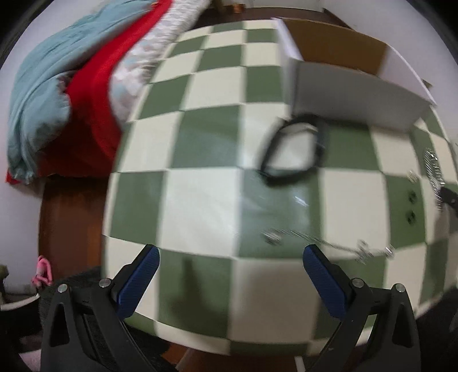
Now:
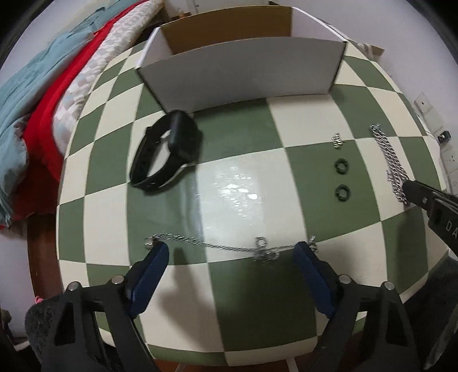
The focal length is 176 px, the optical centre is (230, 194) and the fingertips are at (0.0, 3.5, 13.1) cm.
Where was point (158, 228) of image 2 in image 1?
[277, 221]
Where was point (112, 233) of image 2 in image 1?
[213, 219]
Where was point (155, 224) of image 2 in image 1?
[274, 217]
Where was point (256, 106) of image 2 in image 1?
[362, 129]
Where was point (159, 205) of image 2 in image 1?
[280, 198]
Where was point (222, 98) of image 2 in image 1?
[341, 115]
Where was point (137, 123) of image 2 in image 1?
[250, 107]
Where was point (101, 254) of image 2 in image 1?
[190, 239]
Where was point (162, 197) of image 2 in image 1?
[284, 192]
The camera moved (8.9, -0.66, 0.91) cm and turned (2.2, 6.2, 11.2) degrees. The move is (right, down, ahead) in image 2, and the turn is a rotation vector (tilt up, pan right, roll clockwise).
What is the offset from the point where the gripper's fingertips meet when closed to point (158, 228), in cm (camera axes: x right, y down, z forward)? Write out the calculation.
Match in image 1: (277, 221)
Lens distortion: too large to triangulate
Depth by eye ≈ 13.5 cm
Right of the camera ≈ -6.0 cm
Down from the camera ≈ 2.8 cm
From the fingertips = (right, down, depth) - fingertips = (-6.0, 2.8, 13.5) - (0.0, 3.5, 13.1) = (-6.0, -0.7, 0.4) cm
Between the fingers? no
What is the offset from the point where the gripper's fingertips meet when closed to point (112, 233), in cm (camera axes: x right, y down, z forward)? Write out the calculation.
Match in image 1: (213, 219)
Lens distortion: too large to triangulate
Depth by eye ≈ 14.0 cm
Right of the camera ≈ -11.5 cm
Down from the camera ≈ 3.9 cm
From the fingertips = (right, down, depth) - fingertips = (-11.5, 3.9, 14.0) - (0.0, 3.5, 13.1) = (-11.5, 0.4, 0.9) cm
Between the fingers? no
